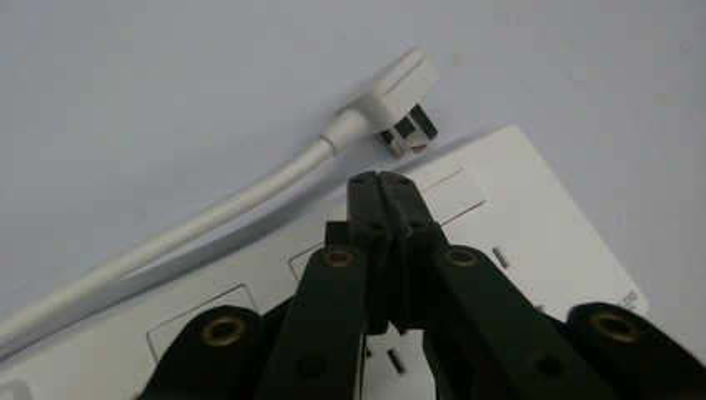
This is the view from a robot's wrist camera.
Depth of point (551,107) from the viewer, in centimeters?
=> About 18 centimeters.
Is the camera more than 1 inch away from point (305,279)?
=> Yes.
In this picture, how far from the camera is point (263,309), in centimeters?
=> About 11 centimeters.
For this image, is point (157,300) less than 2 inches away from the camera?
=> No.
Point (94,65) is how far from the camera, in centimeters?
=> About 15 centimeters.
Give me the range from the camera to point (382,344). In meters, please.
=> About 0.11 meters.
